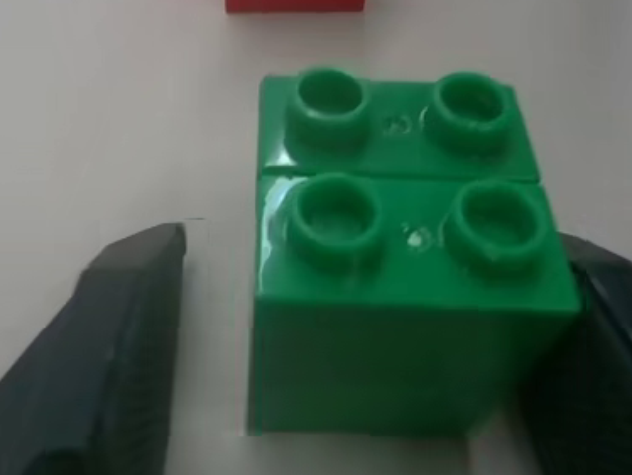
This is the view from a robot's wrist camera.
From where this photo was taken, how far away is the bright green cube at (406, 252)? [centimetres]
The depth is 7.1 centimetres.
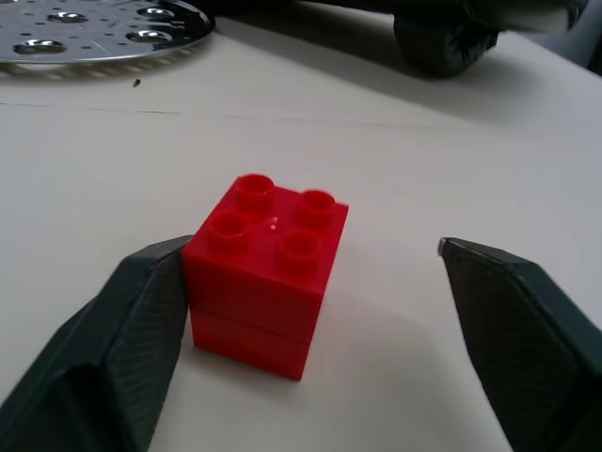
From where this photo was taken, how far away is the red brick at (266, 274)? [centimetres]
The depth is 7.6 centimetres.
